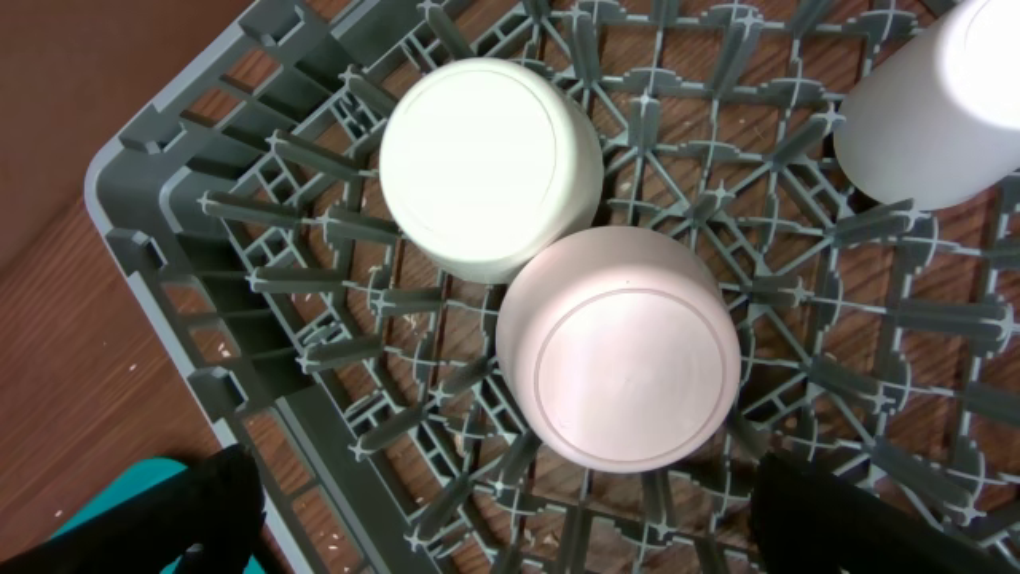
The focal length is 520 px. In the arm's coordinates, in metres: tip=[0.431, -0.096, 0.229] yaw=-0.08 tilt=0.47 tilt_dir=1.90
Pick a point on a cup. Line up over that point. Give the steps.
Cup: pixel (617, 348)
Going straight down, the gripper lands at: (567, 367)
Error right in the picture: about 0.020 m
Error up in the picture: about 0.009 m
Picture right, in the arm's axes = (cos(yaw), sin(yaw)) = (cos(-0.08), sin(-0.08)) = (0.997, -0.080)
Picture up, in the arm's axes = (-sin(yaw), cos(yaw)) = (0.080, 0.997)
Move = error right * picture right + error up * picture up = 0.020 * (0.997, -0.080) + 0.009 * (0.080, 0.997) = (0.021, 0.007) m
Goal = tip + move = (0.431, -0.096) + (0.021, 0.007) = (0.452, -0.089) m
Distance to move = sqrt(0.021^2 + 0.007^2) = 0.022 m
Lined up to begin with (within 0.02 m)? 0.022 >= 0.02, so no
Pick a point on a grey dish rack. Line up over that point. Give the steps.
Grey dish rack: pixel (239, 209)
Going straight down, the gripper lands at: (567, 367)
Error right in the picture: about -0.191 m
Error up in the picture: about 0.078 m
Picture right, in the arm's axes = (cos(yaw), sin(yaw)) = (cos(-0.08), sin(-0.08)) = (0.997, -0.080)
Picture up, in the arm's axes = (-sin(yaw), cos(yaw)) = (0.080, 0.997)
Move = error right * picture right + error up * picture up = -0.191 * (0.997, -0.080) + 0.078 * (0.080, 0.997) = (-0.184, 0.093) m
Goal = tip + move = (0.431, -0.096) + (-0.184, 0.093) = (0.247, -0.003) m
Distance to move = sqrt((-0.184)^2 + 0.093^2) = 0.206 m
Lined up to begin with (within 0.02 m)? 0.206 >= 0.02, so no
